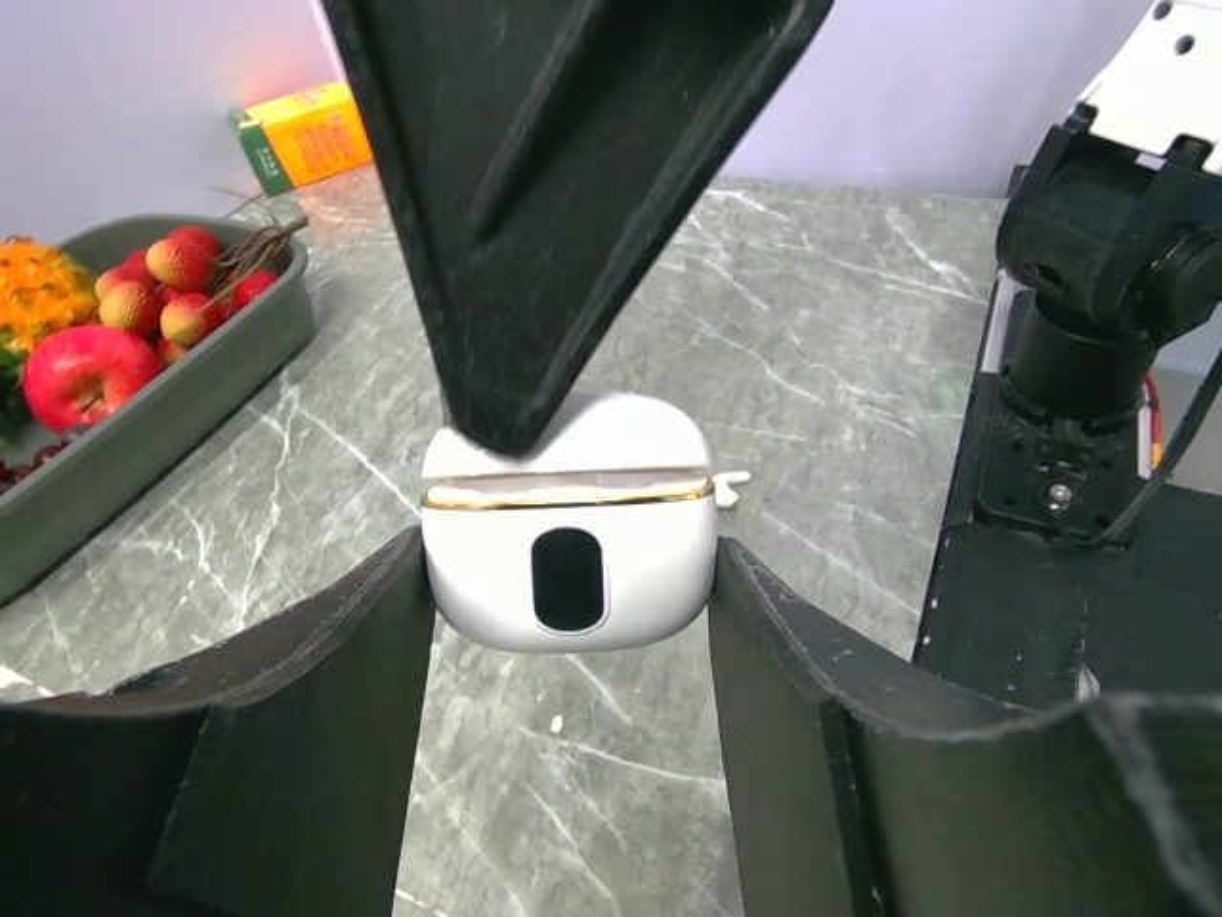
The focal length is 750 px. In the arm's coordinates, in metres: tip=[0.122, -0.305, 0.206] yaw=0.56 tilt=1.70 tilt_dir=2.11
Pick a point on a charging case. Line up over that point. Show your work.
Charging case: pixel (575, 545)
Where the gripper would land: (578, 552)
Gap right in the picture: about 0.003 m
Gap up in the picture: about -0.015 m
Picture right, in the arm's axes = (cos(yaw), sin(yaw)) = (cos(0.56), sin(0.56)) = (0.847, 0.531)
Picture up, in the arm's axes = (-sin(yaw), cos(yaw)) = (-0.531, 0.847)
Move = gap right * picture right + gap up * picture up = 0.003 * (0.847, 0.531) + (-0.015) * (-0.531, 0.847) = (0.011, -0.011) m
New position = tip + move = (0.122, -0.305) + (0.011, -0.011) = (0.133, -0.316) m
Distance to move = sqrt(0.011^2 + (-0.011)^2) = 0.016 m
Lined up before the move (within 0.02 m)? 0.016 < 0.02, so yes
